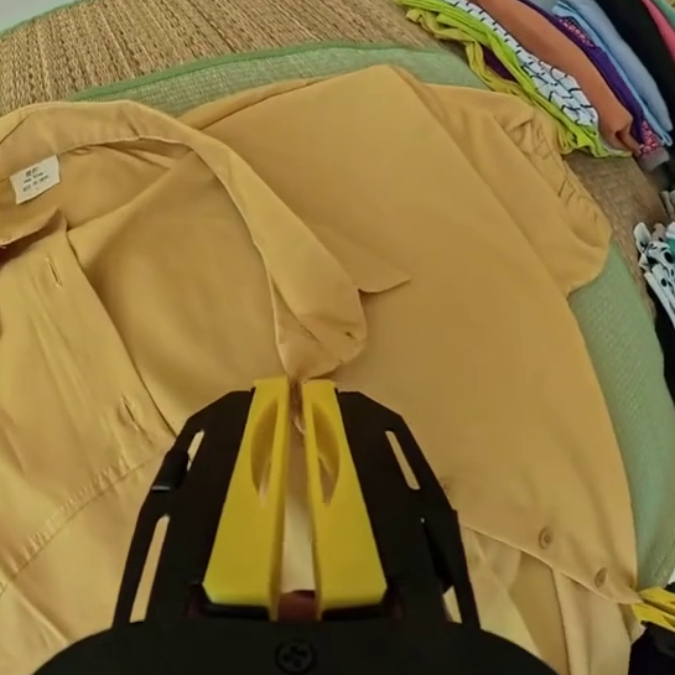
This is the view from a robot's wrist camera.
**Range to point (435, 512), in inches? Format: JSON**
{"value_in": 3}

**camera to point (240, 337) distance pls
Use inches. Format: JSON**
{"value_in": 7}

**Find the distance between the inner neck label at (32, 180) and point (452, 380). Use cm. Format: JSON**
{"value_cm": 29}

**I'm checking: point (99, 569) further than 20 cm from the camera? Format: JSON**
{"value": false}

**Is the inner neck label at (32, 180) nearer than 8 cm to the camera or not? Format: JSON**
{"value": false}

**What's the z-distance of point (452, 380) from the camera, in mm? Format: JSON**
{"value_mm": 203}

